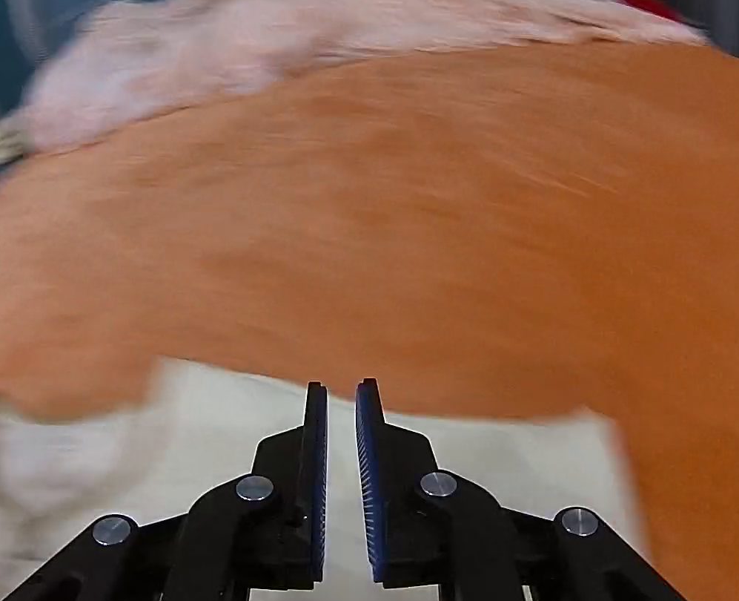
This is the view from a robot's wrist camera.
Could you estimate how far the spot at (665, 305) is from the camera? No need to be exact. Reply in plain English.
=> The depth of the spot at (665, 305) is 23 cm.
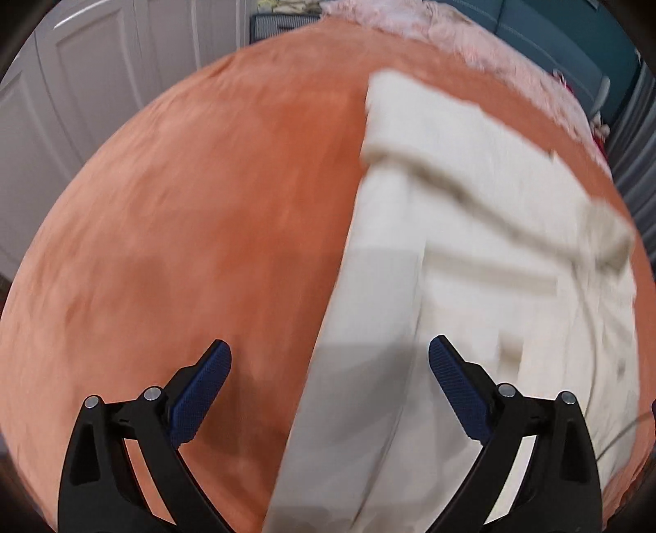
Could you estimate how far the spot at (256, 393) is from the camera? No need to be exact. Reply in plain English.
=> The depth of the spot at (256, 393) is 11 cm.
